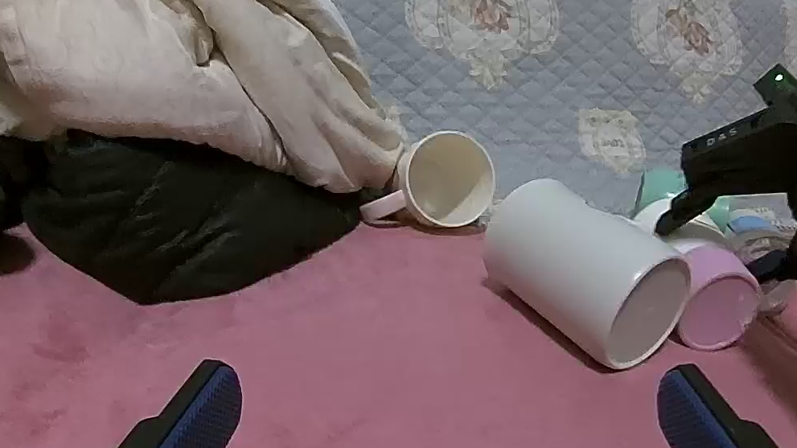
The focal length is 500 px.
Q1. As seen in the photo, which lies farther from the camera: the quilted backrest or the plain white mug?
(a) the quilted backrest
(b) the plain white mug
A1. a

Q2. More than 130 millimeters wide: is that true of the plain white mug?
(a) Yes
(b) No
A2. b

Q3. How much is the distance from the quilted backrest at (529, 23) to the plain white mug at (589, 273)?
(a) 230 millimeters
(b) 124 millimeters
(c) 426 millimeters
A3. c

